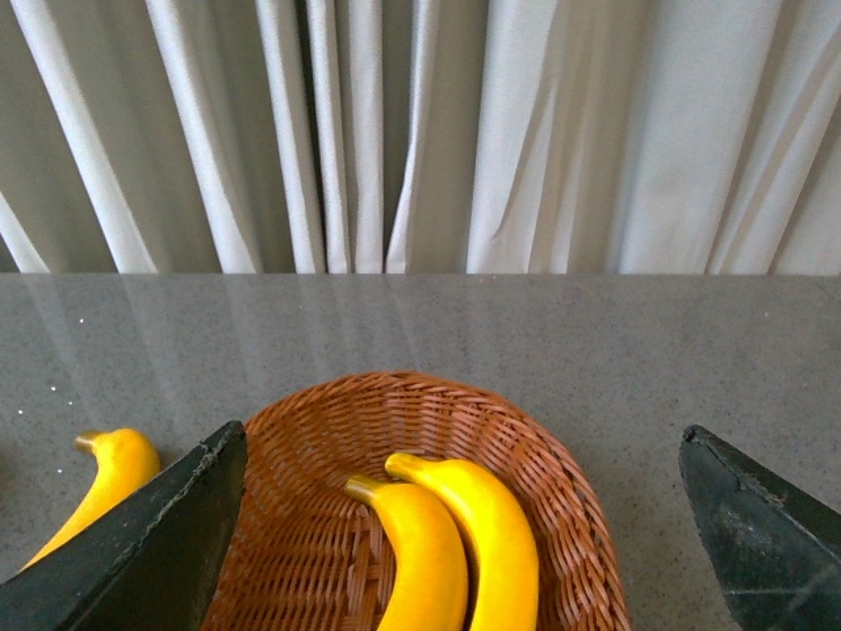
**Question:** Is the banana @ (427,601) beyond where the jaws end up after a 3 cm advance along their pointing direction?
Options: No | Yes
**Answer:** Yes

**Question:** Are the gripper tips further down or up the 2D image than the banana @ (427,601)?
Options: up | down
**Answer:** up

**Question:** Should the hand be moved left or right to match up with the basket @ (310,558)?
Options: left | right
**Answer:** left

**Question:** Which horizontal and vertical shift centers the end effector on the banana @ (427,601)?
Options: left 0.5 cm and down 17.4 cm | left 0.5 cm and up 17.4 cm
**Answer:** left 0.5 cm and down 17.4 cm

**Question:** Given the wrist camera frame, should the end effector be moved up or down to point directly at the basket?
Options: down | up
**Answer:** down

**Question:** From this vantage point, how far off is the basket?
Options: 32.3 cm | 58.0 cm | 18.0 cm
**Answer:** 32.3 cm

